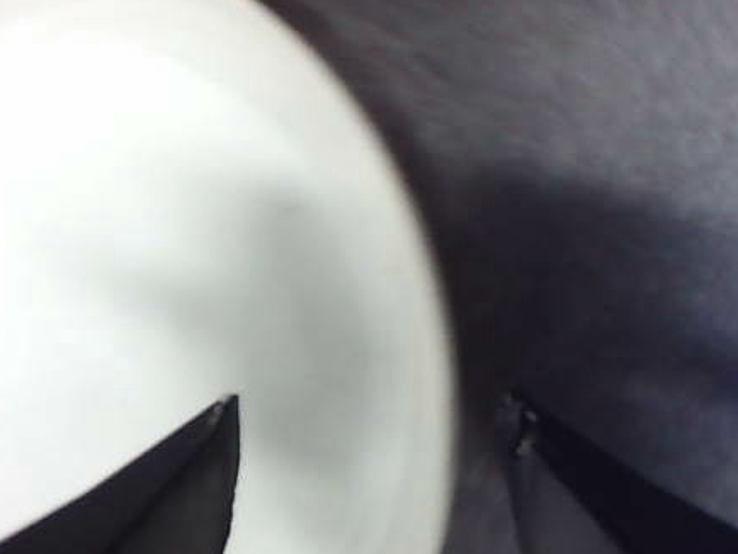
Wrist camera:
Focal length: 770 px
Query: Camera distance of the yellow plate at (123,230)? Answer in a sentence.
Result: Its depth is about 19.5 cm.
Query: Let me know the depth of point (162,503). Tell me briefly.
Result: Looks like 9.5 cm.
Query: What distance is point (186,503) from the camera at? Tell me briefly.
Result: Roughly 10.3 cm.
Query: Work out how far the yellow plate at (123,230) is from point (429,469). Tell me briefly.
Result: About 9.7 cm apart.
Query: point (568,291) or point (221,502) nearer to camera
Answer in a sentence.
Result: Point (221,502) sits closer.
